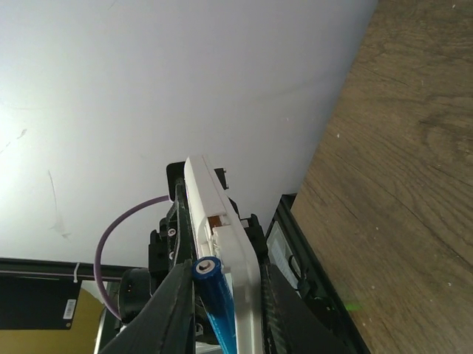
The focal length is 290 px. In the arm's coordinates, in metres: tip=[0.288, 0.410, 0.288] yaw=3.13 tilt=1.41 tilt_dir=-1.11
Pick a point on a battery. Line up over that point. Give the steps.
Battery: pixel (217, 302)
Going straight down, the gripper lands at: (239, 280)
Error right in the image ≈ -0.003 m
Error up in the image ≈ -0.006 m
Image right, in the arm's axes = (cos(yaw), sin(yaw)) = (cos(3.13), sin(3.13)) = (-1.000, 0.012)
Image up, in the arm's axes = (-sin(yaw), cos(yaw)) = (-0.012, -1.000)
Move = error right · image right + error up · image up = -0.003 · (-1.000, 0.012) + (-0.006) · (-0.012, -1.000) = (0.003, 0.006) m
Target = tip + move = (0.288, 0.410) + (0.003, 0.006) = (0.291, 0.416) m
Length of the move = √(0.003² + 0.006²) = 0.007 m
Lined up already (within 0.02 m)? 0.007 < 0.02, so yes
